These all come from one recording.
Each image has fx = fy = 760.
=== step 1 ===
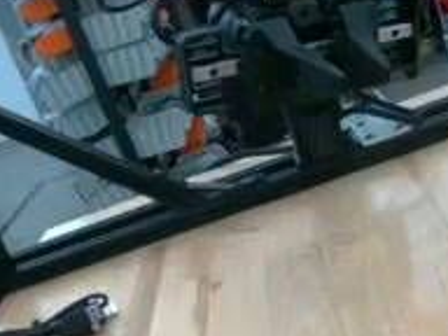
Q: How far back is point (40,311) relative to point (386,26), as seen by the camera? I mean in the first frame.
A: Depth difference is 5.6 in.
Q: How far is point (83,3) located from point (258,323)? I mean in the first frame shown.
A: roughly 92.9 in
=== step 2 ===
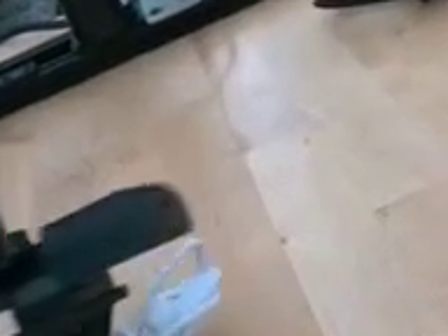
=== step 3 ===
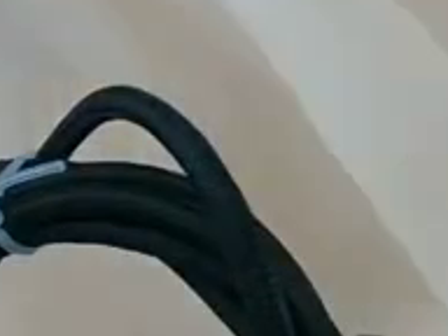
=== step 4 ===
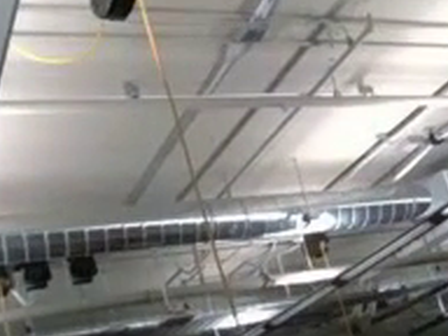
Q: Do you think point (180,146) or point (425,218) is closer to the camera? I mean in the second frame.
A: Point (425,218) is nearer the lens.
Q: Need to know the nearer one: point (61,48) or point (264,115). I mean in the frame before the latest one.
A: It's point (264,115).
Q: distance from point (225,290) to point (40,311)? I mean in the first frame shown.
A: Roughly 7.9 in.
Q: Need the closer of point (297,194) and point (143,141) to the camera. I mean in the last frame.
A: Point (143,141) is nearer the lens.
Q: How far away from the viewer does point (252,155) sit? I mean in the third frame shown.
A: That's 9.8 in.
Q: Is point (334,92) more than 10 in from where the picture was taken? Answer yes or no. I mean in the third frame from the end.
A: Yes
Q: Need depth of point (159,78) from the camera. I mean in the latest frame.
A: The camera is 134.3 in from point (159,78).
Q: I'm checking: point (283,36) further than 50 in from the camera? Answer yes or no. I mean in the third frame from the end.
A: No
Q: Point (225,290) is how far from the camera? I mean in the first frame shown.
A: It's about 23.3 in away.
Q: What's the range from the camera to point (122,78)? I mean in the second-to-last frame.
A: I'd estimate 12.0 in.
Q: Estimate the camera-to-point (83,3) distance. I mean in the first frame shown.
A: Approximately 107.0 in.
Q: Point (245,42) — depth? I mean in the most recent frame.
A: About 129.3 in.
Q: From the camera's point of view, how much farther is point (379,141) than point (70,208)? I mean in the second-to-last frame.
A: Depth difference is 4.8 in.
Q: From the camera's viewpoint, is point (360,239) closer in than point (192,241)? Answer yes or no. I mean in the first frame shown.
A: Yes
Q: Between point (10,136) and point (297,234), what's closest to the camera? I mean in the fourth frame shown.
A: It's point (10,136).
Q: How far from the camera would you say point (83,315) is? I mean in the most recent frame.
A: Roughly 194.4 in from the viewpoint.
